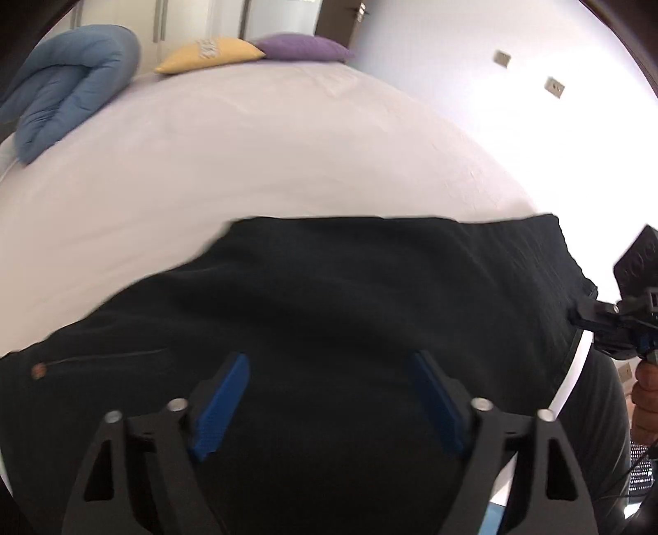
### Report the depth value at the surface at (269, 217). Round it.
~8 in

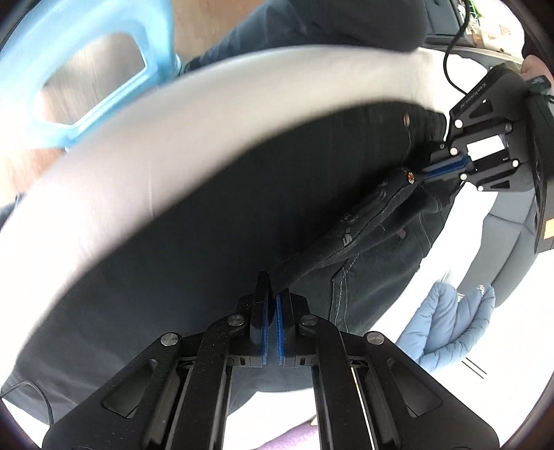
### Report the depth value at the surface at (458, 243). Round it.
~16 in

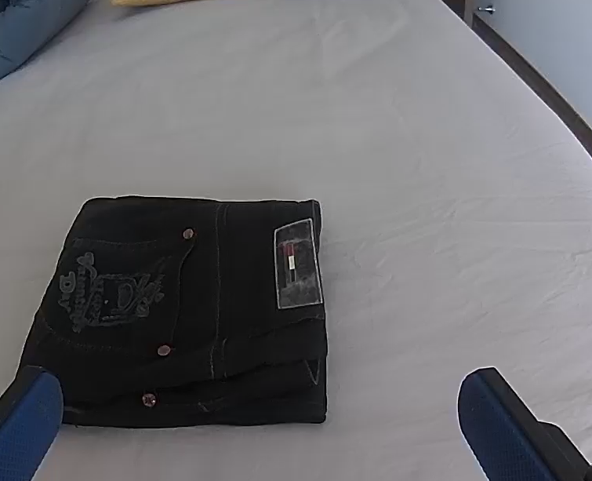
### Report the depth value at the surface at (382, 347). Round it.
~15 in

